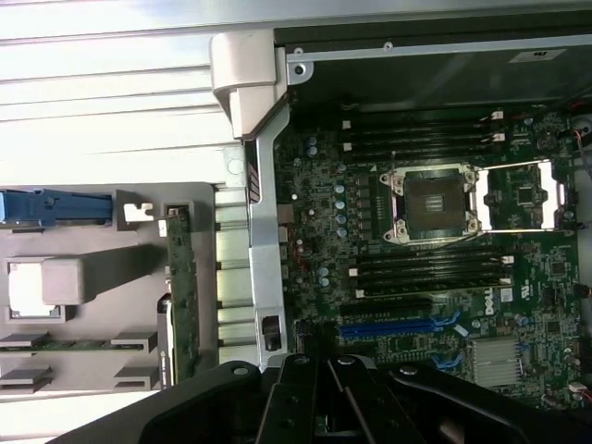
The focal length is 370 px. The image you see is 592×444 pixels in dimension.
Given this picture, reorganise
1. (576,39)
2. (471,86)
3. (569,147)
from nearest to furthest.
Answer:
(576,39)
(471,86)
(569,147)

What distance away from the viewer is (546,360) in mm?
358

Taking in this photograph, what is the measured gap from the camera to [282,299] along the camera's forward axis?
20.1 centimetres

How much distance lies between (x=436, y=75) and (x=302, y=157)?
0.137 m

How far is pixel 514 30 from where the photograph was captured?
210 millimetres

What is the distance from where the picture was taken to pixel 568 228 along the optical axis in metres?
0.352

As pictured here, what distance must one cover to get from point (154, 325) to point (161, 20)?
0.998 feet

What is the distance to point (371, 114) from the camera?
0.343m

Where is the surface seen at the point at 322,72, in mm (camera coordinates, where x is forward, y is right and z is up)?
(212, 16, 90)

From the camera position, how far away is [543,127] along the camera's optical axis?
351 mm

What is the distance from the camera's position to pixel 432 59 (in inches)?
8.43

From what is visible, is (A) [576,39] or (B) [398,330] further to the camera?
(B) [398,330]

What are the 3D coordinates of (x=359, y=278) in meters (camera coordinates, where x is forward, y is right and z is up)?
(0.343, 0.060, -0.049)

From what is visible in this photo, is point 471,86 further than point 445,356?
No

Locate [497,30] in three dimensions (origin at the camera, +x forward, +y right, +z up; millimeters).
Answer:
(207, 116, 112)

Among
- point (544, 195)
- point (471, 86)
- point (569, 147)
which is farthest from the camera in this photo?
point (569, 147)

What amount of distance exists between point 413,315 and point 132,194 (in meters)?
0.297

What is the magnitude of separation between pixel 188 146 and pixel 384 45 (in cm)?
22.9

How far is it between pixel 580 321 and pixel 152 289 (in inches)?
16.87

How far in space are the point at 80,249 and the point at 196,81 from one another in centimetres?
20.4

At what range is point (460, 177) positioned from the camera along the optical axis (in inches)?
13.72

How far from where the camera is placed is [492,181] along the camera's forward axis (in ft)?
1.149
